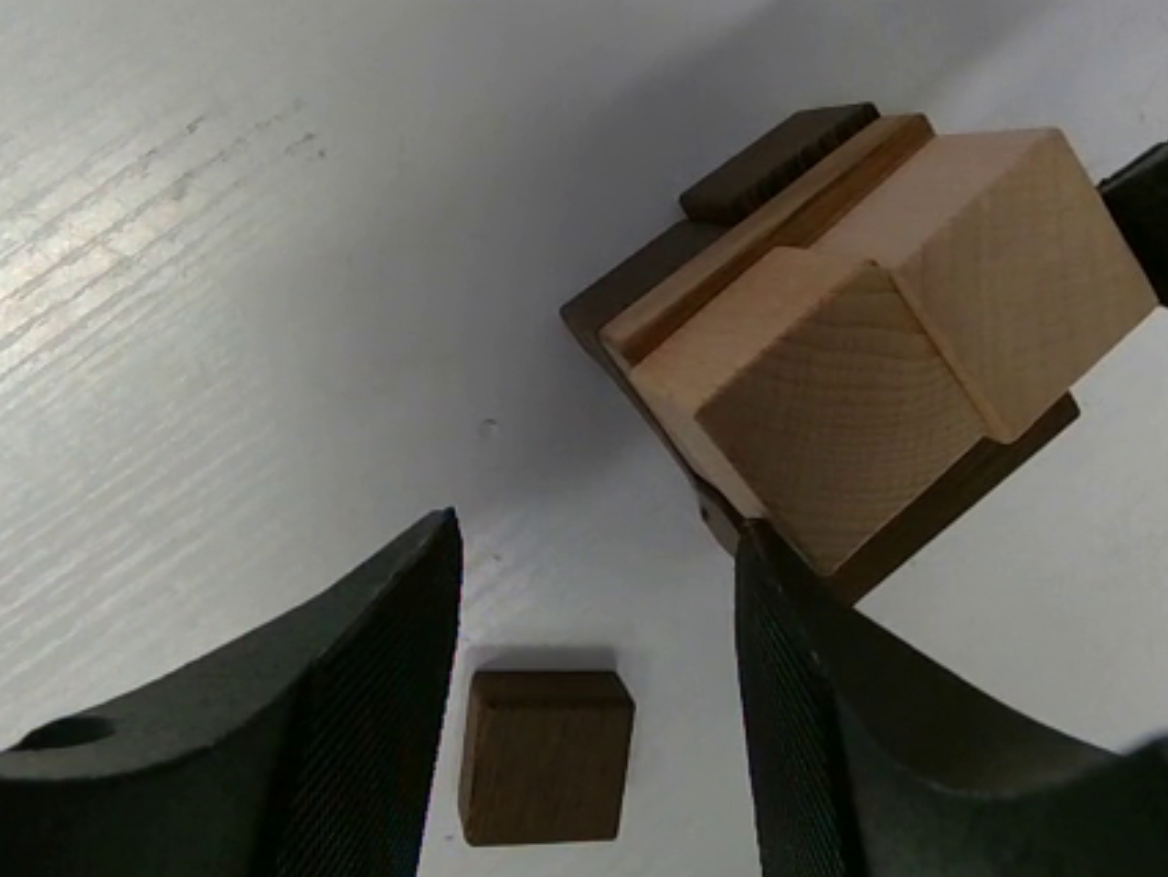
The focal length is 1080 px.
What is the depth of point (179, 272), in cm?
17.8
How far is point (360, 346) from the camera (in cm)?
18.8
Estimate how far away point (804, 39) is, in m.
0.20
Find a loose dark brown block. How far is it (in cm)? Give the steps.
Pixel: (546, 755)
Edge pixels: (546, 670), (546, 842)
Size in pixels = 842 − 670 = 172 px
Actual size ≈ 3.2 cm
Distance = focal length × actual size / size in pixels = 1080 × 3.2 / 172 = 20.1 cm
